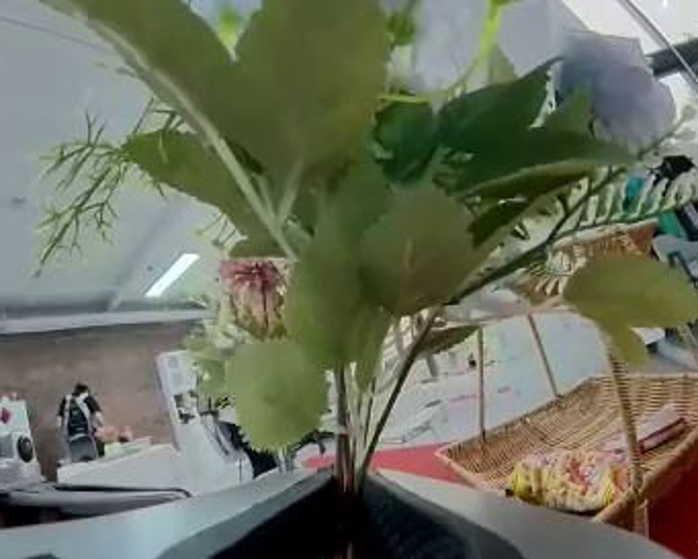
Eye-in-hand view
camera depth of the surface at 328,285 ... 9 centimeters
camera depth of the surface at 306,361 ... 9 centimeters
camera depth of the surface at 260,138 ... 8 centimeters
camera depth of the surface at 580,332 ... 216 centimeters
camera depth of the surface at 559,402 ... 34 centimeters
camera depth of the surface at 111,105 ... 161 centimeters
